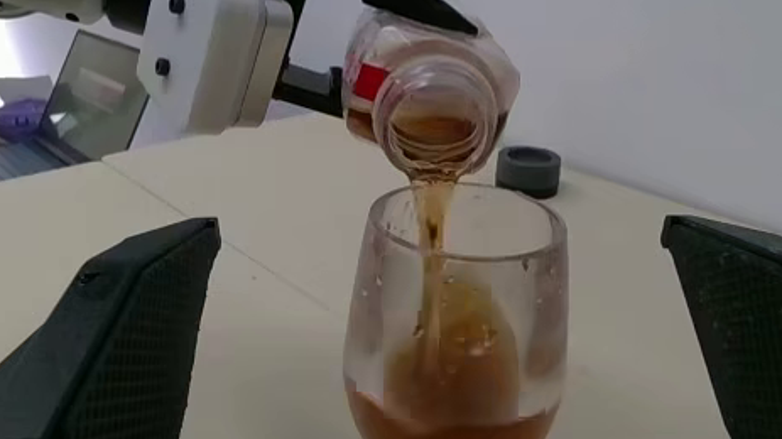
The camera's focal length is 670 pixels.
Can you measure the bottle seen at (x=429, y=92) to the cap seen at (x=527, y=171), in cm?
about 44.5 cm
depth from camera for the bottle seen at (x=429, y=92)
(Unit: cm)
about 20.9 cm
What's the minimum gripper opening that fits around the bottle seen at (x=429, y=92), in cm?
about 5.6 cm
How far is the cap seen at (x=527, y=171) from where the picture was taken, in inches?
about 25.0 in
